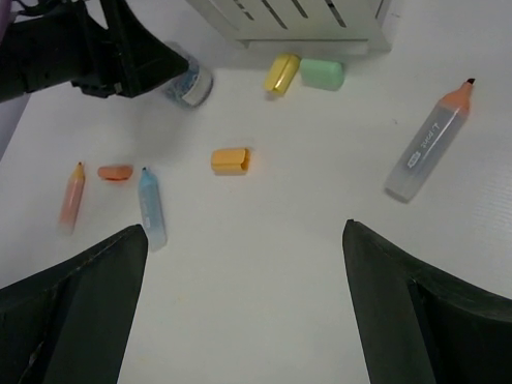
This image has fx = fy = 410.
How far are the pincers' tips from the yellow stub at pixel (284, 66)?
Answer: 11.2 in
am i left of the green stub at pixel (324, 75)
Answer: yes
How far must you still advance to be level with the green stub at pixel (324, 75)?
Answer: 9.0 in
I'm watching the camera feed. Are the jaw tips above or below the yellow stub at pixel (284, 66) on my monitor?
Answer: below
